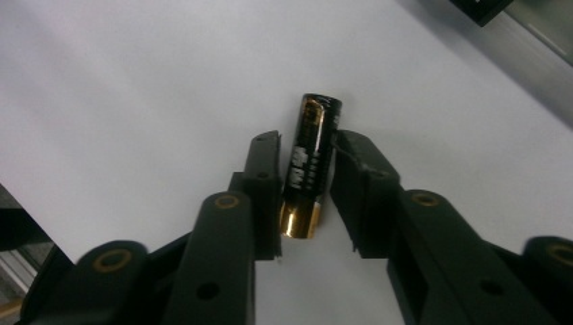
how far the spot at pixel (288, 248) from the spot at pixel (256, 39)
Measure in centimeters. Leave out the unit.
8.0
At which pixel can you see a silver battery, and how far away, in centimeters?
no silver battery in this image
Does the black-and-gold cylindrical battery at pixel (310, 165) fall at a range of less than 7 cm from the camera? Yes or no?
no
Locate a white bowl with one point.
not in frame
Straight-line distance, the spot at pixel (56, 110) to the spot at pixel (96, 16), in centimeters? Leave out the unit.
4.4
